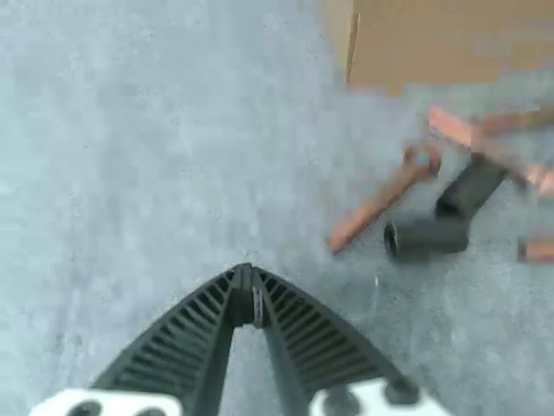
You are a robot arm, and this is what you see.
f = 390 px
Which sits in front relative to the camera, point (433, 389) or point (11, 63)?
Point (433, 389)
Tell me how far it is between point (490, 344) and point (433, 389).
Roughly 0.033 m
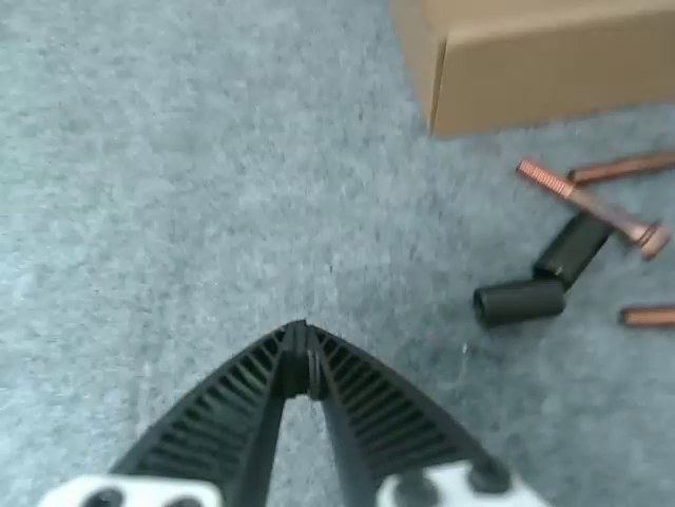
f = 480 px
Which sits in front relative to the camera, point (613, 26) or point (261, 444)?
Point (261, 444)
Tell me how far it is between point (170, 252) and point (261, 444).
Roughly 0.169 m
